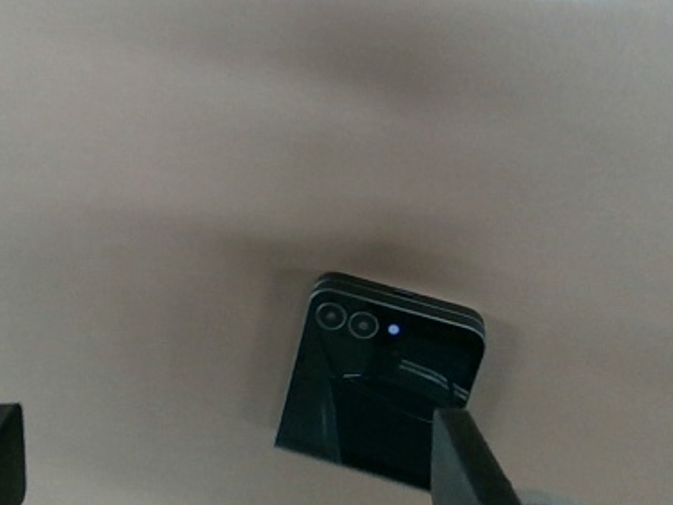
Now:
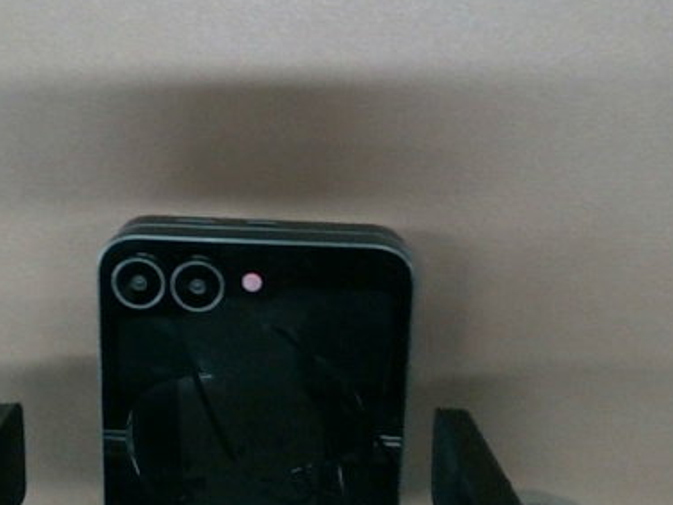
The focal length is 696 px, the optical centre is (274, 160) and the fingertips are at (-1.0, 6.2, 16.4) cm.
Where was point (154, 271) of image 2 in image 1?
[341, 312]
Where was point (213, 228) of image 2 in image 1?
[378, 292]
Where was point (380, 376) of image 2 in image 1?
[454, 394]
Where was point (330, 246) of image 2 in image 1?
[441, 321]
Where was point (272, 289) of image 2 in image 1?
[404, 335]
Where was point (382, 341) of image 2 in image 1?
[459, 376]
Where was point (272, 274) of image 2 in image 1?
[406, 327]
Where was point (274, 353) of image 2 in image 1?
[398, 369]
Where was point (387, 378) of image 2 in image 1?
[458, 396]
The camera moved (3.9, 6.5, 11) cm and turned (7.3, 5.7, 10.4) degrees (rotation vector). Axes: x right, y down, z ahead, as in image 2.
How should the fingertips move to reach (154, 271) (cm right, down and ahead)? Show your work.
Same point in image 1: (341, 312)
Lens distortion: small
Without the rotation = (341, 312) rotated by (-7.3, -5.7, -10.4) degrees = (308, 397)
Disparity in x = 308 - 154 = 154 px
Pixels from centre = 308 - 274 = 34 px
Depth = (focal length * move right - pixels from centre * move ahead) / disparity = (696 * 3.9 - 34 * 11) / 154 = (2714.4 - 374) / 154 = 2340.4 / 154 = 15.2 cm
Right of the camera = (x - centre x) * depth / focal length = (154 - 274) * 15.2 / 696 = -2.6 cm
Down from the camera = (y - centre y) * depth / focal length = (271 - 160) * 15.2 / 696 = 2.4 cm
From the fingertips = (right, down, depth) - fingertips = (-2.6, 2.4, 15.2) - (-1.0, 6.2, 16.4) = (-1.6, -3.8, -1.2) cm
Is that point where the fingertips would close? no
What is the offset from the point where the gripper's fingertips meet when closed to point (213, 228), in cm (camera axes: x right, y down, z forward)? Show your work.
Same point in image 1: (378, 292)
Lens distortion: small
Without the rotation = (378, 292) rotated by (-7.3, -5.7, -10.4) degrees = (341, 369)
Disparity in y = 369 - 228 = 141 px
Pixels from centre = 369 - 160 = 209 px
Depth = (focal length * move down - pixels from centre * move ahead) / disparity = (696 * 6.5 - 209 * 11) / 141 = (4524 - 2299) / 141 = 2225 / 141 = 15.8 cm
Right of the camera = (x - centre x) * depth / focal length = (213 - 274) * 15.8 / 696 = -1.4 cm
Down from the camera = (y - centre y) * depth / focal length = (228 - 160) * 15.8 / 696 = 1.5 cm
From the fingertips = (right, down, depth) - fingertips = (-1.4, 1.5, 15.8) - (-1.0, 6.2, 16.4) = (-0.4, -4.7, -0.6) cm
Is that point where the fingertips would close? no
